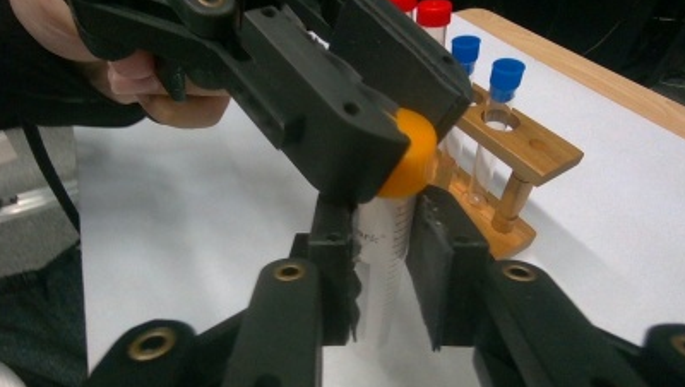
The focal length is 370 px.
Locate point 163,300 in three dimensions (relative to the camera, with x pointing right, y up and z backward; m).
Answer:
(-0.114, -0.068, -0.235)

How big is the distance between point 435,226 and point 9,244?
4.680 ft

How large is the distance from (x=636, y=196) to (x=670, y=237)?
0.040 meters

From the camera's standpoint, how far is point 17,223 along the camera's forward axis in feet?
3.745

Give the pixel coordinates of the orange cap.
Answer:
(408, 158)

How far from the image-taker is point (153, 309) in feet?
0.758

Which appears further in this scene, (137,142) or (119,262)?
(137,142)

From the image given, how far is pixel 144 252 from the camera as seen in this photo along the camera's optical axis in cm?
26.1

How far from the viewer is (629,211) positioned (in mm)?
283

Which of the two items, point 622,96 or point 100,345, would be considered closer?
point 100,345

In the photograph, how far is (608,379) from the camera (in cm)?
4.5

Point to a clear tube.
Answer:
[382, 254]

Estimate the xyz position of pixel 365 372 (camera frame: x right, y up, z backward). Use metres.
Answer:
(0.013, -0.099, -0.204)

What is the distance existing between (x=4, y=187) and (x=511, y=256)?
159.9cm

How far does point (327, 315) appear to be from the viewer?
0.251 ft

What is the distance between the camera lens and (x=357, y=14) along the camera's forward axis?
9.0cm

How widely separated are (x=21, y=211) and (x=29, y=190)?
0.294ft

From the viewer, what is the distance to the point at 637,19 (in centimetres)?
124.3

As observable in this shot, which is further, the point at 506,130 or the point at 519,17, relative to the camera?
the point at 519,17
